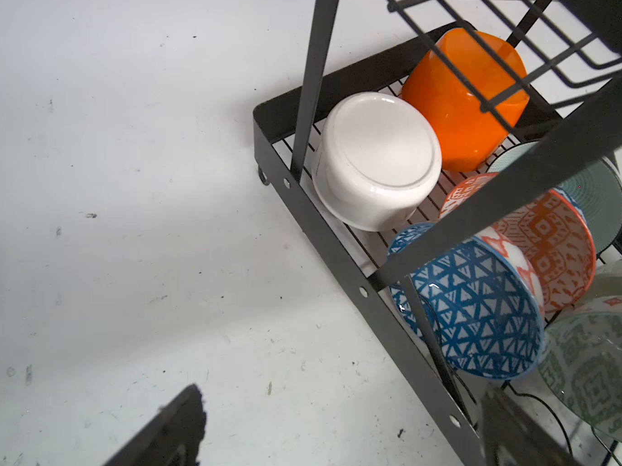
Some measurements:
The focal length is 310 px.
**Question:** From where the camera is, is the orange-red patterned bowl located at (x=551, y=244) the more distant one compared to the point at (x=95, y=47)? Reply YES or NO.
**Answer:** NO

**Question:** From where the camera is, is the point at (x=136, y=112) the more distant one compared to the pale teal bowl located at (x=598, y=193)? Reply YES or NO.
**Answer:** YES

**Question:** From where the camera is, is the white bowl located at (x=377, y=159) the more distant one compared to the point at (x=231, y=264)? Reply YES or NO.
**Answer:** NO

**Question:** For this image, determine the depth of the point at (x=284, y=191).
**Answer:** 25.0 cm

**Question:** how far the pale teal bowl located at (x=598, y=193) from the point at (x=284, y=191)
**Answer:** 25.7 cm

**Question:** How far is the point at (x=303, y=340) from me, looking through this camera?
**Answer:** 25.2 cm

